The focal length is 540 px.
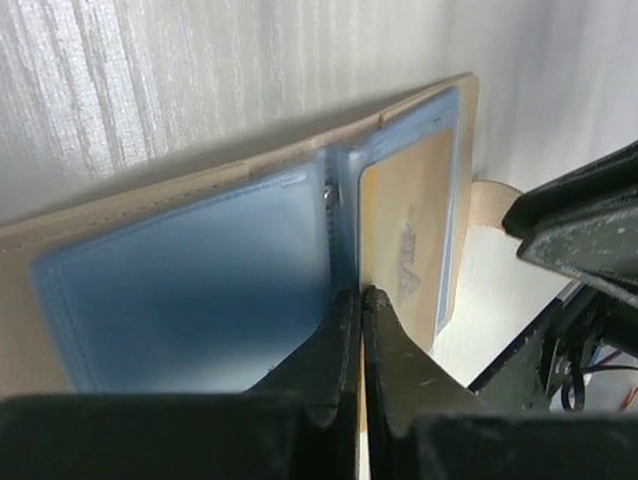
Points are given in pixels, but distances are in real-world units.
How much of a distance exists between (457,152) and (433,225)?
0.085ft

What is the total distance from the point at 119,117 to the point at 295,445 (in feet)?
0.264

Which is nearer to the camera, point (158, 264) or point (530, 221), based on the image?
point (158, 264)

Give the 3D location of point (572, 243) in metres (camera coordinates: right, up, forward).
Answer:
(0.072, -0.001, 0.146)

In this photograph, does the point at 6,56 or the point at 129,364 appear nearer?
the point at 6,56

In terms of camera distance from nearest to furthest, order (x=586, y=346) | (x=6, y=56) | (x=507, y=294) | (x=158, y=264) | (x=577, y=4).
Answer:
(x=6, y=56) → (x=158, y=264) → (x=577, y=4) → (x=507, y=294) → (x=586, y=346)

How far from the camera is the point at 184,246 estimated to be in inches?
4.48

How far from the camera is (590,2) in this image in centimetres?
21.9

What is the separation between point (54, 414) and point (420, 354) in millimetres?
71

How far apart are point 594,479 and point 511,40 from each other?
0.185 m

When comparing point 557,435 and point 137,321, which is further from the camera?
point 137,321

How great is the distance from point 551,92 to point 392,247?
12.1cm

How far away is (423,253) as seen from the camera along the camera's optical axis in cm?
17.4

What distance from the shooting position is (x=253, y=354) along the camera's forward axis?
0.448 ft

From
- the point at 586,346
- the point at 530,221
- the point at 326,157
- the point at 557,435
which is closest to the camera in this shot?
the point at 557,435

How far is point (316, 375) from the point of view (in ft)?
0.286

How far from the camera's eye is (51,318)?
10.1 centimetres

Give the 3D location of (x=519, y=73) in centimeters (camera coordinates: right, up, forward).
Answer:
(7.7, 6.4, 19.8)

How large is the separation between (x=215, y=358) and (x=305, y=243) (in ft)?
0.115

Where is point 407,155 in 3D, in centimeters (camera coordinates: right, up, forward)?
(2.6, 2.4, 15.2)

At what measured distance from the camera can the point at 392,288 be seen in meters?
0.164

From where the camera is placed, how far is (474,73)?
176 millimetres

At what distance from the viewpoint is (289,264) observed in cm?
13.4
